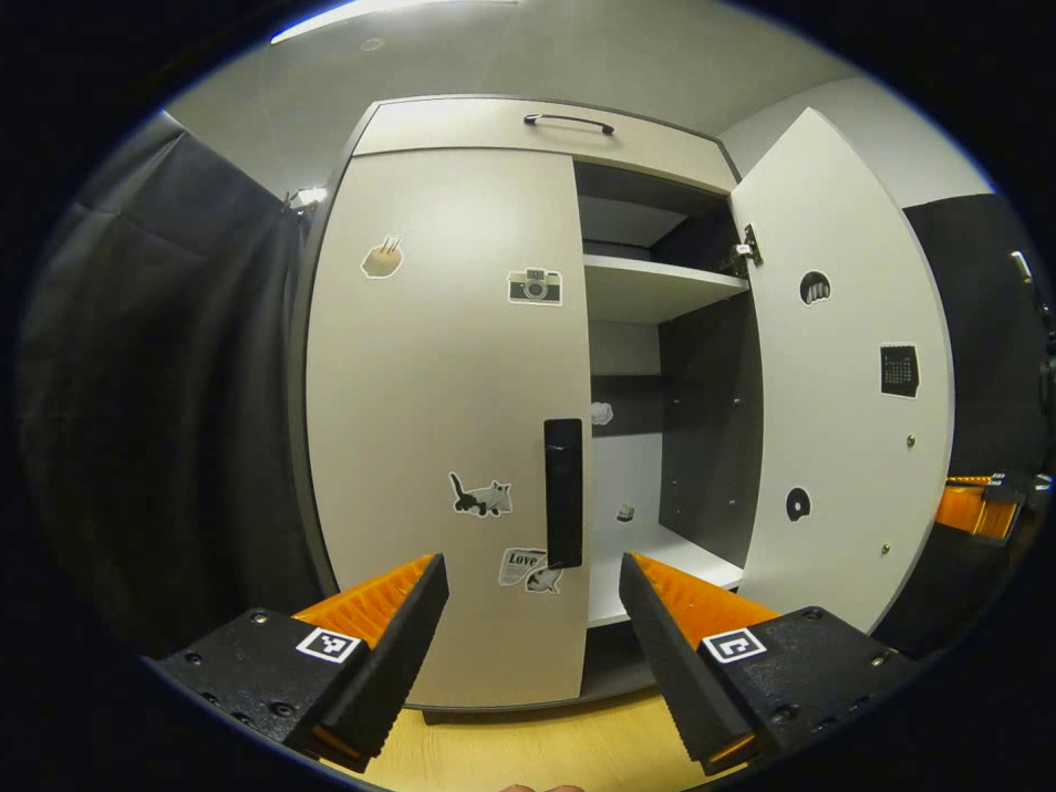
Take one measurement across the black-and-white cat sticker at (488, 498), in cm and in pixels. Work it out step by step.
Actual size ~ 4.6 cm
Edge pixels: (455, 492), (510, 502)
Apparent size = sqrt((510 - 455)**2 + (502 - 492)**2) = 56 px
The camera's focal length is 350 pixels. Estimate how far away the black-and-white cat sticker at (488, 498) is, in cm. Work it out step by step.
Depth = focal length * actual size / apparent size = 350 * 4.6 / 56 = 28.7 cm
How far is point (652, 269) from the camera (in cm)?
31.8
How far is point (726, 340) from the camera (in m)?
0.397
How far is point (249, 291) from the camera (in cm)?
55.4
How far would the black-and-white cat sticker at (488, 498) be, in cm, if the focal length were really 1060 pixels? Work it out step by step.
Depth = focal length * actual size / apparent size = 1060 * 4.6 / 56 = 87.1 cm
